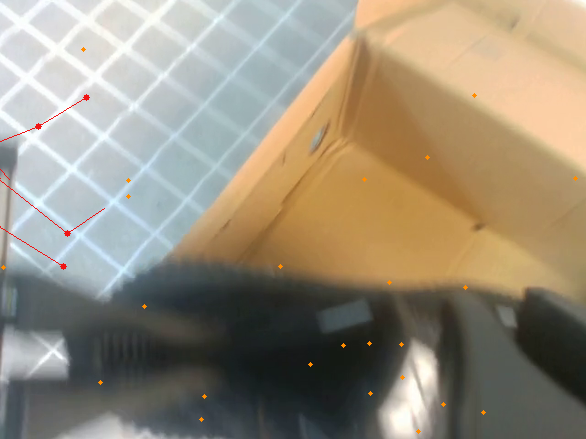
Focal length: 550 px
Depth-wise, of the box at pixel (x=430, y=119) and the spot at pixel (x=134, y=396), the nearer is the spot at pixel (x=134, y=396).
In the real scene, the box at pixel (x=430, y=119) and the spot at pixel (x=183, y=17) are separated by 26.8 cm, point to point.
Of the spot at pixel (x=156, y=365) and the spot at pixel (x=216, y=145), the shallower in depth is the spot at pixel (x=156, y=365).
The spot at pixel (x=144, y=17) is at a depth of 52.3 cm.
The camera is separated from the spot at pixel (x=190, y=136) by 48.3 cm.
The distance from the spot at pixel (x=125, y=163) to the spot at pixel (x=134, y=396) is 34.2 cm.
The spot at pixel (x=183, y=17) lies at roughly 52.3 cm from the camera.
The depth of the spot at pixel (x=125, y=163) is 47.6 cm.
